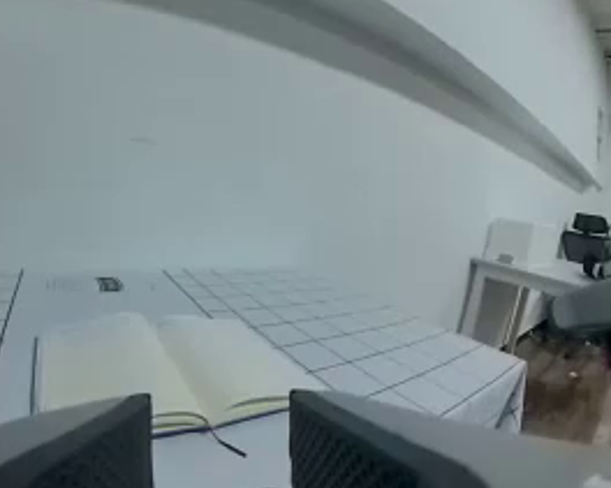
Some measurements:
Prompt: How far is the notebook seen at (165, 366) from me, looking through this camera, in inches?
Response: The distance from the camera to the notebook seen at (165, 366) is 13.5 inches.

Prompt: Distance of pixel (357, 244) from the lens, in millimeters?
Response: The distance from the camera to pixel (357, 244) is 1084 millimeters.

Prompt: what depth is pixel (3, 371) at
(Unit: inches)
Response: The z-distance from the camera to pixel (3, 371) is 10.0 inches.

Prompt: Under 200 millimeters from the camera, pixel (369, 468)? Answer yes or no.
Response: yes

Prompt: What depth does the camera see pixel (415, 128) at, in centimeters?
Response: Looking through the camera, pixel (415, 128) is about 115.2 centimeters away.

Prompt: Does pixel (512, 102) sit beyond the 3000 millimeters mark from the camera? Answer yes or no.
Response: no

